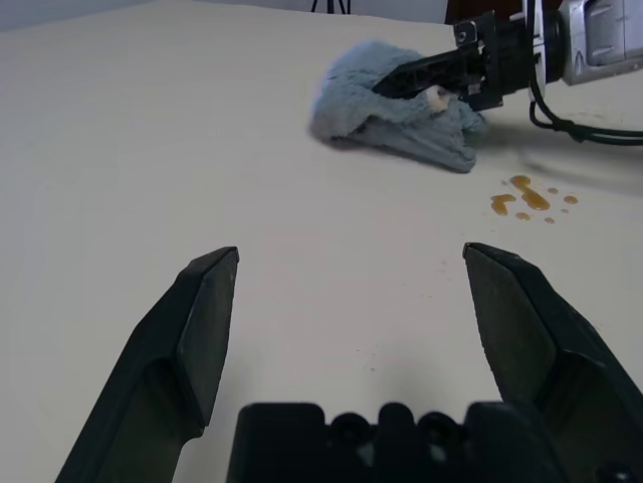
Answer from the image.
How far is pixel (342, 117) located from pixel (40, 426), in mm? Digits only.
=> 282
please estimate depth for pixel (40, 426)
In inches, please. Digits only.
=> 6.2
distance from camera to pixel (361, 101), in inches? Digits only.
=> 12.6
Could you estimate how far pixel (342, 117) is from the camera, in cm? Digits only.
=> 33.2
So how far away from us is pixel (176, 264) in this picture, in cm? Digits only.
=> 23.4
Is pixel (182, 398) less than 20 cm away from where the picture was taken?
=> yes
